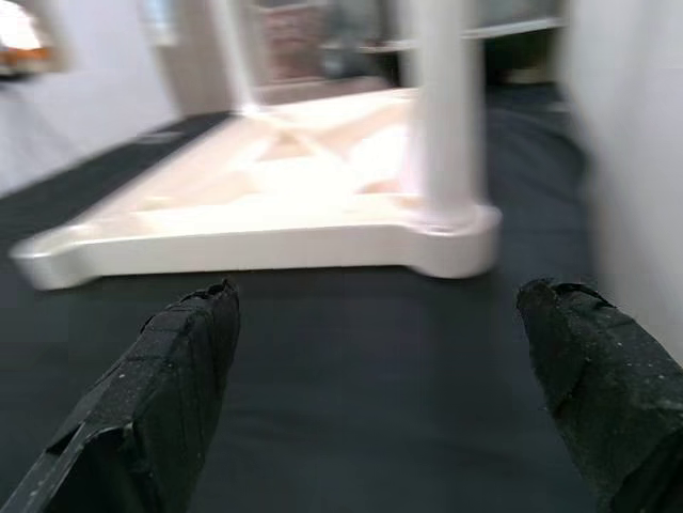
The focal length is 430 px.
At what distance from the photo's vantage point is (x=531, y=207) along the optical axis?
1.174 feet

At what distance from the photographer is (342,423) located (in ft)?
0.66

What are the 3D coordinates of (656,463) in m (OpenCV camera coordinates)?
(0.044, 0.030, 0.061)

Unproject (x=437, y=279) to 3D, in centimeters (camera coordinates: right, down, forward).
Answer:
(6.4, 1.9, 29.1)

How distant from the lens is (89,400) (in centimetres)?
6.3

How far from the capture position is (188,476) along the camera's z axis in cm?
7.4

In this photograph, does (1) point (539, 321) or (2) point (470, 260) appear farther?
(2) point (470, 260)

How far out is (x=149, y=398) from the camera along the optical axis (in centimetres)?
6.3

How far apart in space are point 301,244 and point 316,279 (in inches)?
1.23

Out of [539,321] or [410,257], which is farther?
[410,257]

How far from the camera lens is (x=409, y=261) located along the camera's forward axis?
0.31 metres

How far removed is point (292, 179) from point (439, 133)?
0.740 feet

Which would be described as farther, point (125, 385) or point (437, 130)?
point (437, 130)

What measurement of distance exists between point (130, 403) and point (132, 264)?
1.105 ft

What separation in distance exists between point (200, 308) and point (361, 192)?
0.30 meters

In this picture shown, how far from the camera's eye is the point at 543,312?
9.0 centimetres

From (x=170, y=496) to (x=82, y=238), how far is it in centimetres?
36.1

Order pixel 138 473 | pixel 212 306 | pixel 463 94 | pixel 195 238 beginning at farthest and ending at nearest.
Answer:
1. pixel 195 238
2. pixel 463 94
3. pixel 212 306
4. pixel 138 473

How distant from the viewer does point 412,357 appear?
232 mm

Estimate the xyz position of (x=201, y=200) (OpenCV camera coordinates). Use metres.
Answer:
(-0.144, -0.051, 0.441)

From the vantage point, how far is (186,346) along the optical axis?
0.07 metres

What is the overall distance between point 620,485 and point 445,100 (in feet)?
0.71

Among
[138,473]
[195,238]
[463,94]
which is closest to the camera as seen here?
[138,473]
